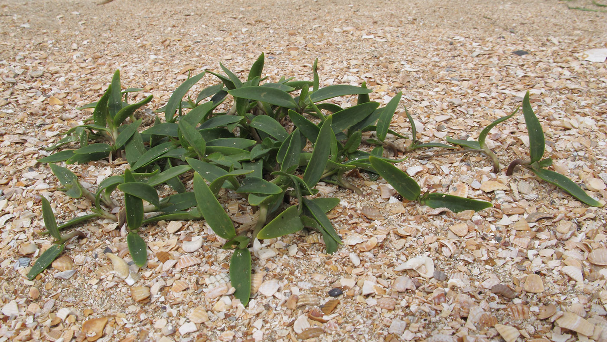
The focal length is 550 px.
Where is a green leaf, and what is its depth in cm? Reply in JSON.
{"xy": [533, 130], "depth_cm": 38.9}
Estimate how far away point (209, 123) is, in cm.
41.2
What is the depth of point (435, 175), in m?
0.412
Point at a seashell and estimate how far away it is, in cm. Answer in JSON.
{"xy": [575, 323], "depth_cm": 30.8}
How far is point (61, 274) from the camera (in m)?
0.344
